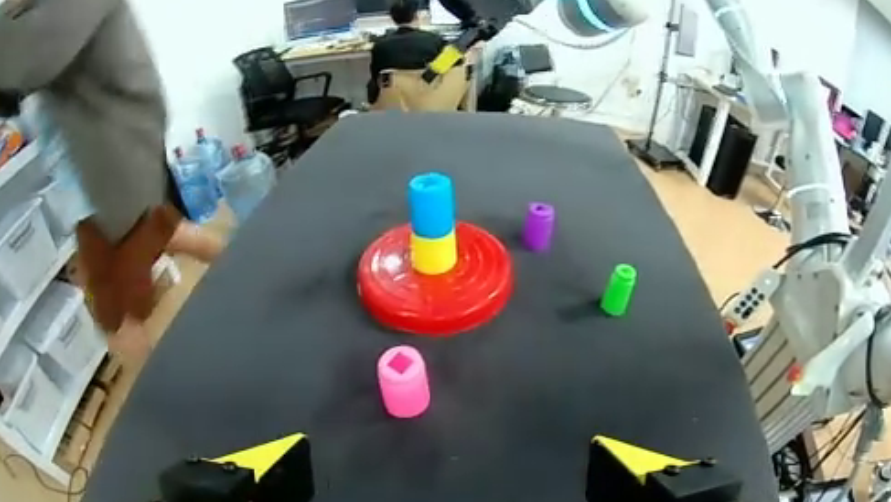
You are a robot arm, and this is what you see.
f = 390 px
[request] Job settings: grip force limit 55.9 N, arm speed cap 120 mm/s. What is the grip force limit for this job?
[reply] 55.9 N
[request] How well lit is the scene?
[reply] The room is brightly lit, with the white walls looking almost washed out.
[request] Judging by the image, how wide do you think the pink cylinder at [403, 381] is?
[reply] 1.5in
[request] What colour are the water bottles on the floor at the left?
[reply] They are a see-through blue.
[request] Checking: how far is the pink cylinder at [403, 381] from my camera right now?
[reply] 11.4in
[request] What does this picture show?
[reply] A gripper's view of a dark table in a busy workspace, with colourful cylinders standing on and around a round red object, a robot arm to the right and people nearby.
